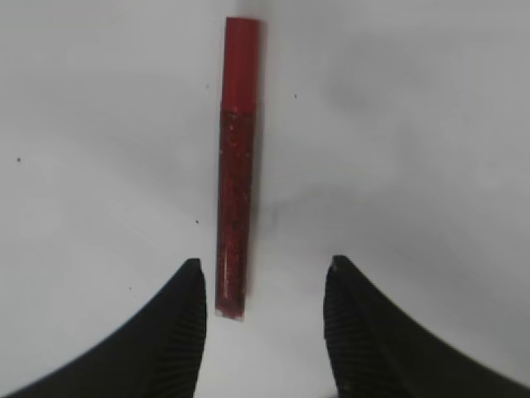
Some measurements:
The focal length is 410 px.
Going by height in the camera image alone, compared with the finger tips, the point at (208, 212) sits higher.
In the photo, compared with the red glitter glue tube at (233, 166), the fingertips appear lower.
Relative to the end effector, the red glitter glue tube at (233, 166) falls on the left.
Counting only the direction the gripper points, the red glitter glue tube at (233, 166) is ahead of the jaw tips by 0.051 m.
